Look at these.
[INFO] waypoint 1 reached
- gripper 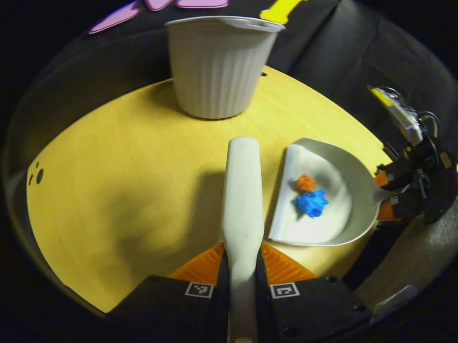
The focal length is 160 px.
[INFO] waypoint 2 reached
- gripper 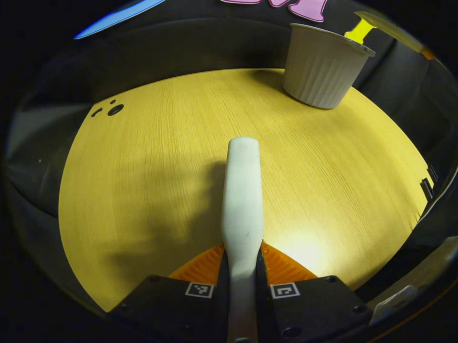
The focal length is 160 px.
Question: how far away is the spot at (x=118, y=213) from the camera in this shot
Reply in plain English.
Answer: Close to 7.2 in.

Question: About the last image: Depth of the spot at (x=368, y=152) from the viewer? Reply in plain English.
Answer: 9.7 in.

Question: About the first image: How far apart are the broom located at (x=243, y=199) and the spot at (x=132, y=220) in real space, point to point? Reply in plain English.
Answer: ~6.7 in

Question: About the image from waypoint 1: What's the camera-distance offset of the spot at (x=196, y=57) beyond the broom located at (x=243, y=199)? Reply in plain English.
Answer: Looks like 1.6 in.

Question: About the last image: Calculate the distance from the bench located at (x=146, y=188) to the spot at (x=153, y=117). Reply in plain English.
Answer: The distance is about 7.0 in.

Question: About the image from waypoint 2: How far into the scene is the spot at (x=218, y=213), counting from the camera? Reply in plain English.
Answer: Roughly 7.5 in from the viewpoint.

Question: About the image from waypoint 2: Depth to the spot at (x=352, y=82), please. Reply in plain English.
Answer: Estimated at 8.9 in.

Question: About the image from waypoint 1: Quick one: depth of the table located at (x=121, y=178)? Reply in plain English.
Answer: Close to 8.6 in.

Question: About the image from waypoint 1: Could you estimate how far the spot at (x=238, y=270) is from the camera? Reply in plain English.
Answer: Looks like 3.7 in.

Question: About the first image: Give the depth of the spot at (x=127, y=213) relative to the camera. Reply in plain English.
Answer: I'd say 7.6 in.

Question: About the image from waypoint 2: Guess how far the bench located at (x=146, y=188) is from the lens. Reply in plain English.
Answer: I'd say 8.1 in.

